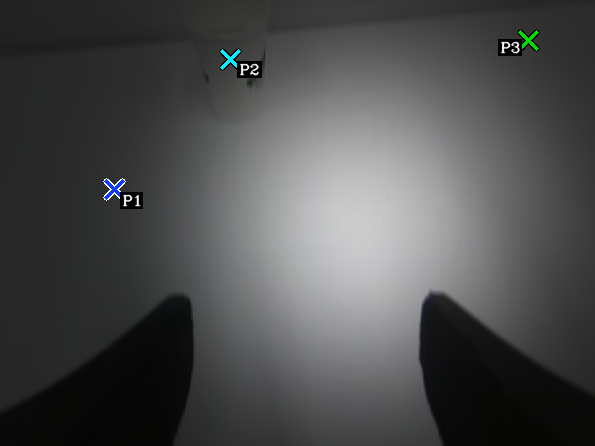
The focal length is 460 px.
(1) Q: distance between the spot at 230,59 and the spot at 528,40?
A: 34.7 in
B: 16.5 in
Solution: B
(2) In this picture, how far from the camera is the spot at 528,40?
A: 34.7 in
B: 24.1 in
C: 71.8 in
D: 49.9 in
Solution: B
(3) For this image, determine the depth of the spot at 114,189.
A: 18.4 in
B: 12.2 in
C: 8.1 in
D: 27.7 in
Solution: A
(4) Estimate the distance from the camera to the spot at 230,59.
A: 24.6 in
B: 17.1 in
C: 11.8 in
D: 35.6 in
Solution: B
